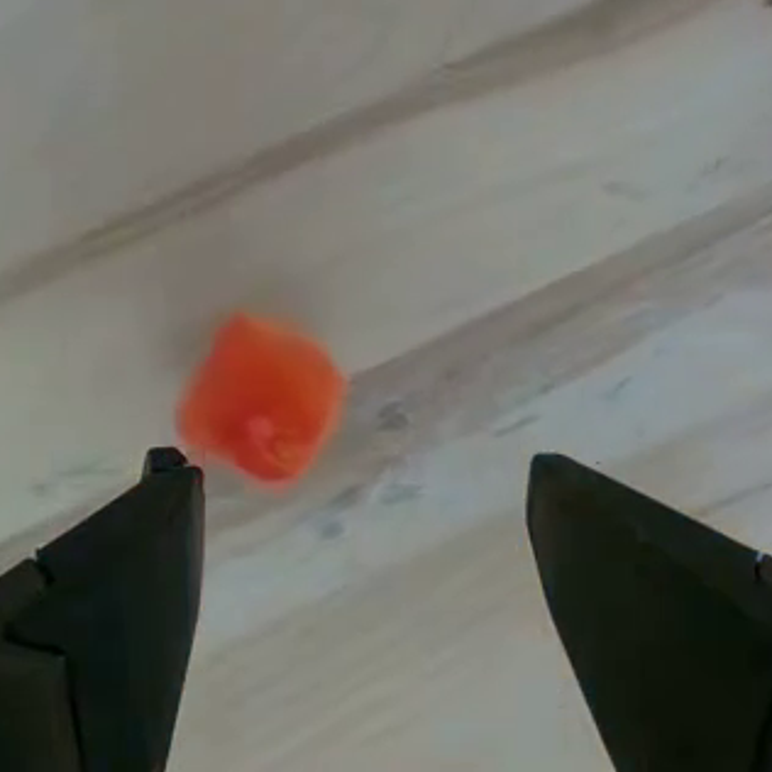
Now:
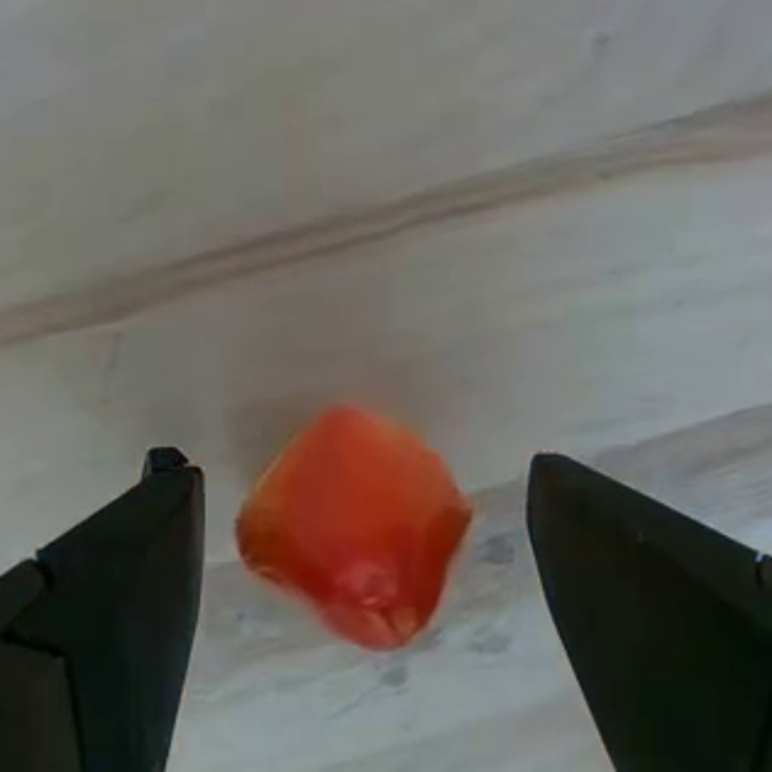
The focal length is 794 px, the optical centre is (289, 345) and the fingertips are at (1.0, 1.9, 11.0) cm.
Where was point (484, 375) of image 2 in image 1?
[357, 276]
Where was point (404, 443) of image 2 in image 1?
[296, 336]
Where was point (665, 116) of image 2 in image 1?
[450, 59]
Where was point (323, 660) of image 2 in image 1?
[273, 525]
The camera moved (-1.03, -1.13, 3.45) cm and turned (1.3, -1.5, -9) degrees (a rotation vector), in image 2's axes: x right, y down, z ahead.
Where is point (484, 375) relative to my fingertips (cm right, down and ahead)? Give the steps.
Match in image 1: (357, 276)
Lens distortion: small
Corrected for the turn = (357, 276) rotated by (-1.3, 1.5, 9) degrees = (386, 307)
Shift in x = 386 - 484 = -98 px
Pixels from centre = 386 - 289 = 97 px
Depth = (focal length * move right - pixels from centre * move ahead) / shift = (794 * (-1.03) - 97 * 3.45) / (-98) = (-817.82 - 334.65) / (-98) = -1152.47 / (-98) = 11.8 cm
Right of the camera = (x - centre x) * depth / focal length = (484 - 289) * 11.8 / 794 = 2.9 cm
Down from the camera = (y - centre y) * depth / focal length = (375 - 345) * 11.8 / 794 = 0.4 cm
Offset = (right, down, depth) - fingertips = (2.9, 0.4, 11.8) - (1.0, 1.9, 11.0) = (1.9, -1.5, 0.8) cm
Between the fingers? maybe
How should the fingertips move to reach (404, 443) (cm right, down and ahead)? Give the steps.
Match in image 1: (296, 336)
Lens distortion: small
Corrected for the turn = (296, 336) rotated by (-1.3, 1.5, 9) degrees = (317, 357)
Shift in x = 317 - 404 = -87 px
Pixels from centre = 317 - 289 = 28 px
Depth = (focal length * move right - pixels from centre * move ahead) / shift = (794 * (-1.03) - 28 * 3.45) / (-87) = (-817.82 - 96.6) / (-87) = -914.42 / (-87) = 10.5 cm
Right of the camera = (x - centre x) * depth / focal length = (404 - 289) * 10.5 / 794 = 1.5 cm
Down from the camera = (y - centre y) * depth / focal length = (443 - 345) * 10.5 / 794 = 1.3 cm
Offset = (right, down, depth) - fingertips = (1.5, 1.3, 10.5) - (1.0, 1.9, 11.0) = (0.5, -0.6, -0.5) cm
Between the fingers? yes
